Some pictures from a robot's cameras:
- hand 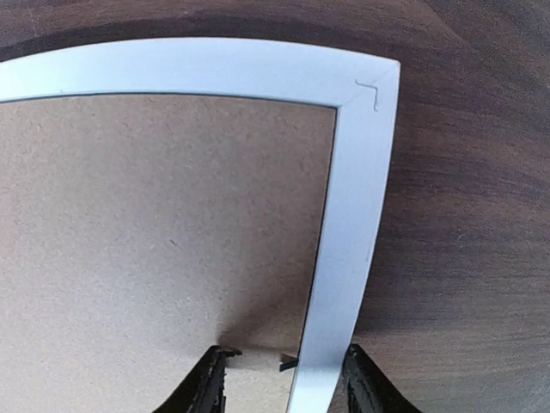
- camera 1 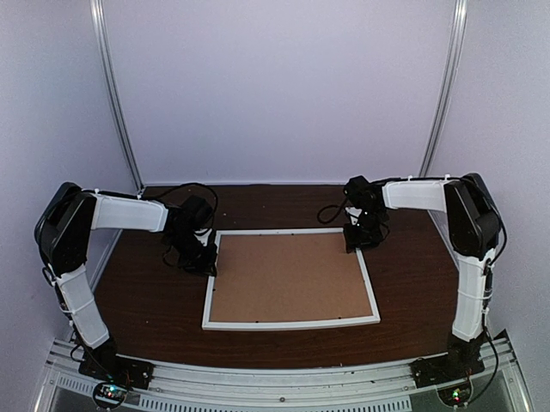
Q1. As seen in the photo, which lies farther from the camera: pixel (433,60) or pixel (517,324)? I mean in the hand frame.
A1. pixel (517,324)

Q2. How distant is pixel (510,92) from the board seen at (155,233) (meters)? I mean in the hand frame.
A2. 0.135 meters

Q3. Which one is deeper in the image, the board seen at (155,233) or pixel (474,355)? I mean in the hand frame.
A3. pixel (474,355)

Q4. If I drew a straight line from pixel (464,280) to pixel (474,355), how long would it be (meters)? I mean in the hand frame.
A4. 0.048 meters

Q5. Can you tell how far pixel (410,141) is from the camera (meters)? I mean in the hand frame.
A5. 0.086 meters

